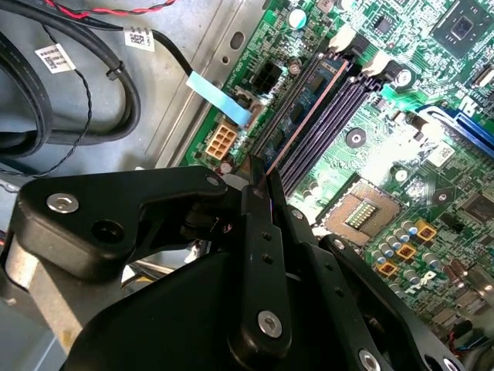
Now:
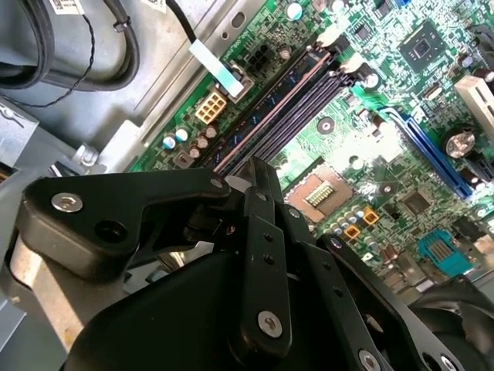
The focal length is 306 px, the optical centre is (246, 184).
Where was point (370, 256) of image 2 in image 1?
[433, 274]
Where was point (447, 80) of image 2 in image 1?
out of view
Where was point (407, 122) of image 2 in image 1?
[457, 118]
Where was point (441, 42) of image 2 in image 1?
[487, 14]
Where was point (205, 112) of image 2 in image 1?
[216, 147]
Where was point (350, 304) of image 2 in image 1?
on the gripper
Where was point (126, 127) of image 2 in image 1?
hidden
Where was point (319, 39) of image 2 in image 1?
[331, 44]
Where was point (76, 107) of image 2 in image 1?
[89, 161]
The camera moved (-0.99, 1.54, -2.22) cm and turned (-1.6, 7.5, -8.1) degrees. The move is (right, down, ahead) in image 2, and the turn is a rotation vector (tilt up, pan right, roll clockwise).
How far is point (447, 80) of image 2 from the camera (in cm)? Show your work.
Match in image 1: out of view, so can't triangulate
Depth by eye ≈ 19.7 cm
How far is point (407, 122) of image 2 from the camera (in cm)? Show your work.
Match in image 1: (457, 118)
Lens distortion: small
With the camera's turn undone = (457, 118) rotated by (1.6, -7.5, 8.1) degrees = (410, 140)
Parallax in y = 140 - 122 = 18 px
Pixels from centre = 140 - 184 = -44 px
Depth = (focal length · move down - pixels from centre · move ahead) / parallax = (306 · 1.54 - (-44) · (-2.22)) / 18 = (471.24 - 97.68) / 18 = 373.56 / 18 = 20.8 cm
